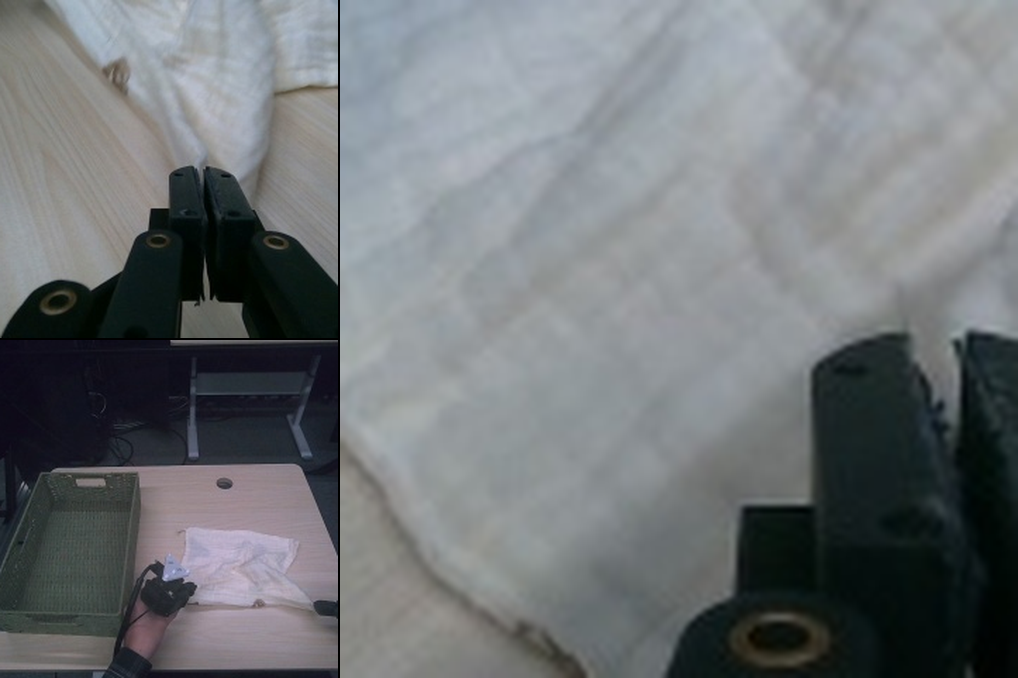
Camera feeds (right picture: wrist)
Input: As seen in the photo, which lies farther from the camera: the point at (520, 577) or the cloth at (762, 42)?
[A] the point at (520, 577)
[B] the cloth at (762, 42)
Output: B
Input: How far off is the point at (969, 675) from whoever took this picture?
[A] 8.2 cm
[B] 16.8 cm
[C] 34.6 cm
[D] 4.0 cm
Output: A
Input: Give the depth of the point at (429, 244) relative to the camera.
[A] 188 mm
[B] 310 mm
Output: A
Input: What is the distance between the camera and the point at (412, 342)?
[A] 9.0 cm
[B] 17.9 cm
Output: B
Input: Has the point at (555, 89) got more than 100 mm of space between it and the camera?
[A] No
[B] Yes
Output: B
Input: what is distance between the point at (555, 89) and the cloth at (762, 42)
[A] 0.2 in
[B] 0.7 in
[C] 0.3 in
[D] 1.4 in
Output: D
